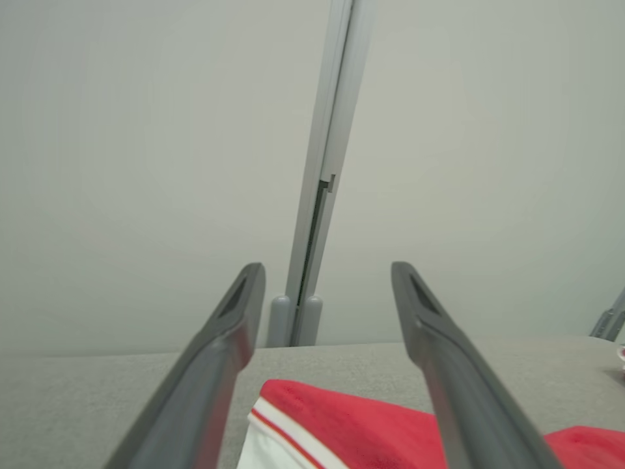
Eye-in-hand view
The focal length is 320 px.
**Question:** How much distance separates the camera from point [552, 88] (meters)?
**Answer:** 0.597 meters

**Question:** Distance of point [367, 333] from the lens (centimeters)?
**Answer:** 75.8 centimeters

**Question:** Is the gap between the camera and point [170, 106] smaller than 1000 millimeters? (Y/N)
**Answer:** Y

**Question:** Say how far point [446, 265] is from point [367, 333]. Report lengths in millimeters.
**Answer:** 250 millimeters

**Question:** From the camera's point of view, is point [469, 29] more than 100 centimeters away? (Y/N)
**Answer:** N

